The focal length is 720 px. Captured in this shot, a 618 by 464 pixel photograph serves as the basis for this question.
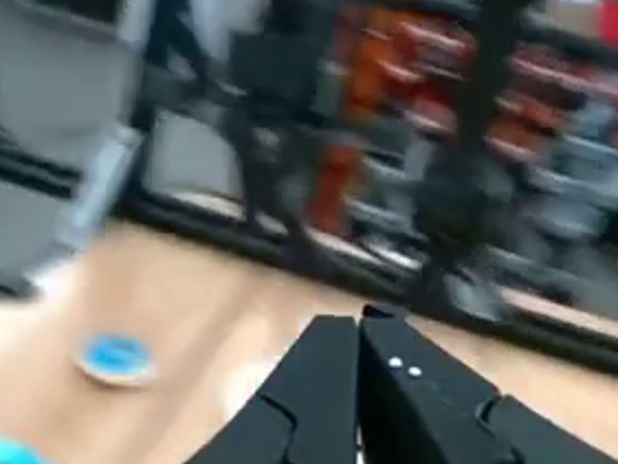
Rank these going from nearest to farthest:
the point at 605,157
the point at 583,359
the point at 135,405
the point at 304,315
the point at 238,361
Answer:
the point at 135,405 → the point at 238,361 → the point at 304,315 → the point at 583,359 → the point at 605,157

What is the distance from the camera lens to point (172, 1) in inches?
27.79

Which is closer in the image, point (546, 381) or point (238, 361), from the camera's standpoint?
point (238, 361)

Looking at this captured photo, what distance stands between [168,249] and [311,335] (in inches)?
26.13

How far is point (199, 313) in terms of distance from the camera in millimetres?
628

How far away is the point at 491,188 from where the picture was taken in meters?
0.727

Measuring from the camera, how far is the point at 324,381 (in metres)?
0.077

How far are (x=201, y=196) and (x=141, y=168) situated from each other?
0.121 m

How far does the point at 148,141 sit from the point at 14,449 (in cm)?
44.2

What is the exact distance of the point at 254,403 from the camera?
0.072 metres

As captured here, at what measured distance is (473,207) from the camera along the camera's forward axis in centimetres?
73.1

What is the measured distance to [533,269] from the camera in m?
2.200

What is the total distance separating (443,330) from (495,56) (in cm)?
28.1

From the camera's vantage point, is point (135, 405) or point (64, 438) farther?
point (135, 405)

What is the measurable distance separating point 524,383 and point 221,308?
29.2 centimetres

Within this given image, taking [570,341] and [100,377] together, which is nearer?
[100,377]

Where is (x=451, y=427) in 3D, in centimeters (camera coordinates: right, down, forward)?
(1.3, 1.8, 6.6)

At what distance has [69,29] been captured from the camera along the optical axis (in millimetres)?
4441

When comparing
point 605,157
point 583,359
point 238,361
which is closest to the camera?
point 238,361

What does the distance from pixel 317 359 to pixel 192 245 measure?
2.286 feet

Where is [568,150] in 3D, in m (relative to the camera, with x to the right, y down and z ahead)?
(0.763, -0.241, 2.102)

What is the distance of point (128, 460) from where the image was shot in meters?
0.426

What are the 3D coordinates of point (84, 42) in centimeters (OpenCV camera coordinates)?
(-142.4, -119.9, 439.8)
